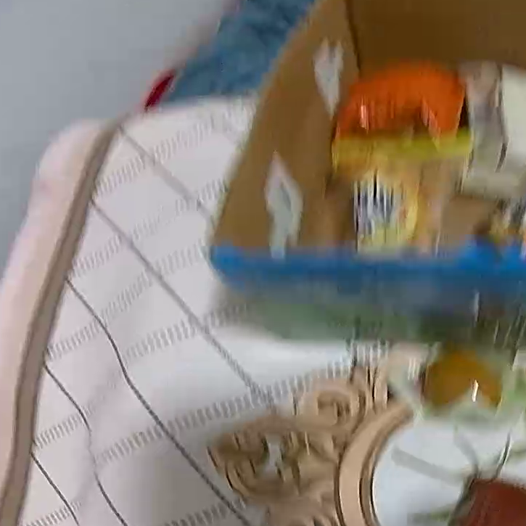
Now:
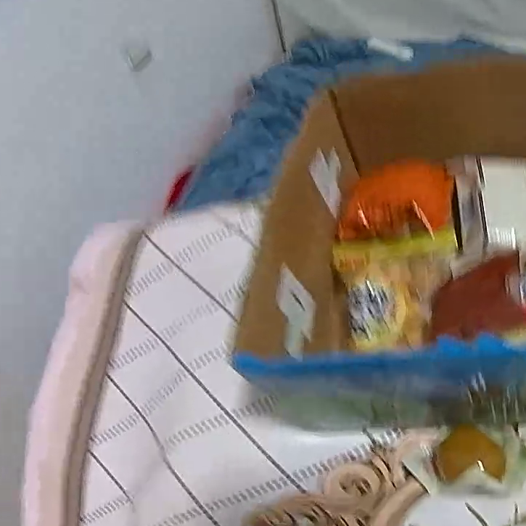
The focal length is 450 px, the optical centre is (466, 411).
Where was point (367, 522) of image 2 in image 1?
[345, 447]
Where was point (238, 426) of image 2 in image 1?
[208, 338]
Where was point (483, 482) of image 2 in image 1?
[474, 412]
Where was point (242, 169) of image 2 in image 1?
[226, 74]
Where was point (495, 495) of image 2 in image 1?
[486, 426]
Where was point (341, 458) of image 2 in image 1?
[319, 373]
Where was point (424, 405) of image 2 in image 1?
[415, 321]
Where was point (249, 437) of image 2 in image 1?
[220, 350]
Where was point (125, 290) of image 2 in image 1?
[94, 188]
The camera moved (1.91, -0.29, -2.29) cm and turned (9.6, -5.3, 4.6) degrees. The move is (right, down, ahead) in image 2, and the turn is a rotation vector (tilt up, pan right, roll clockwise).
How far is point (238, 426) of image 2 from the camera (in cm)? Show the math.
Same point in image 1: (208, 338)
Lens distortion: too large to triangulate
Depth ≈ 27.6 cm
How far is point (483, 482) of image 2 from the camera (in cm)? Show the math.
Same point in image 1: (474, 412)
Lens distortion: small
Without the rotation = (474, 412) rotated by (-9.6, 5.3, -4.6) degrees = (519, 486)
Parallax in x = 519 − 483 = 36 px
Pixels from centre = 519 − 466 = 53 px
Depth = (focal length × move right − pixels from centre × move ahead) ÷ parallax = (450 × 1.91 − 53 × (-2.29)) ÷ 36 = (859.5 − (-121.37)) ÷ 36 = 980.87 ÷ 36 = 27.2 cm
